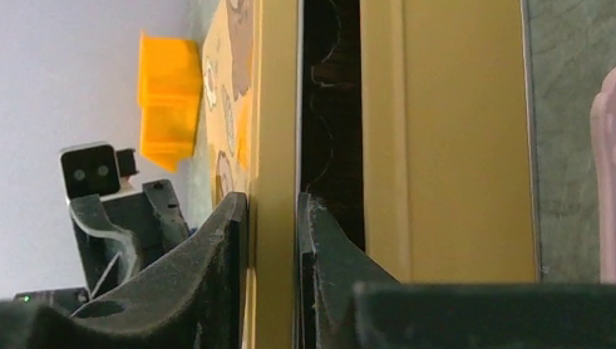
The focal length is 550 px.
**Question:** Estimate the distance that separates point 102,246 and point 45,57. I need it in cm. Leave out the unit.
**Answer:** 58.6

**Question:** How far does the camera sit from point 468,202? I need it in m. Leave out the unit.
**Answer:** 0.158

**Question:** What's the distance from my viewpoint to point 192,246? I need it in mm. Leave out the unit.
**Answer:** 104

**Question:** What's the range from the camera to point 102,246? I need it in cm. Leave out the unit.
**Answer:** 36.9

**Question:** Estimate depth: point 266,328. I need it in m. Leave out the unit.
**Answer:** 0.128

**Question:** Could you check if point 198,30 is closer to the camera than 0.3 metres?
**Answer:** No

